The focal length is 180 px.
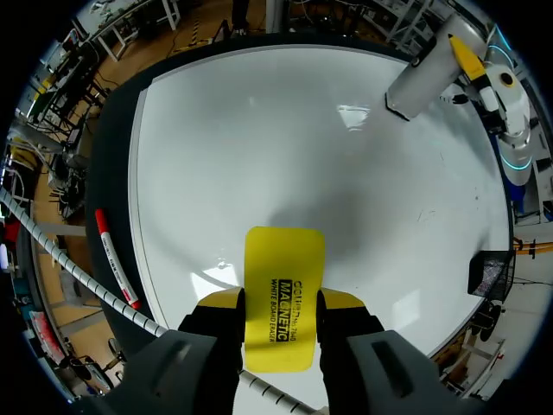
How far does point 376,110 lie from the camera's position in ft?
0.652

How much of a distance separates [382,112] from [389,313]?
0.866 feet

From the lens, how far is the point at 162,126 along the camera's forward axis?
0.179 m

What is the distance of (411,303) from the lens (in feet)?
0.557

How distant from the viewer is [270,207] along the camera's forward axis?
17.4cm

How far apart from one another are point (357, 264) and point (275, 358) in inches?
4.86

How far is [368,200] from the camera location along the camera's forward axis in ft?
0.595

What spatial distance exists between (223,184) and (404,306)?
261mm

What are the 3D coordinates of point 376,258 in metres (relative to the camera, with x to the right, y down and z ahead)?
(0.103, 0.051, 0.174)

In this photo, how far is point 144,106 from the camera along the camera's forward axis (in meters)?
0.182

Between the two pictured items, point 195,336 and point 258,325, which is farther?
point 258,325

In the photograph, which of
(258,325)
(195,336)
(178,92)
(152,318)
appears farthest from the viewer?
(178,92)

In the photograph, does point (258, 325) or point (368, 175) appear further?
point (368, 175)

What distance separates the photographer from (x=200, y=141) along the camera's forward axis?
0.179 m

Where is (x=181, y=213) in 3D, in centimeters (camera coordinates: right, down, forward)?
(-10.2, 0.2, 16.8)

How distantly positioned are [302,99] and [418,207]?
19.9 centimetres

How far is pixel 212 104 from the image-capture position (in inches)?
7.31
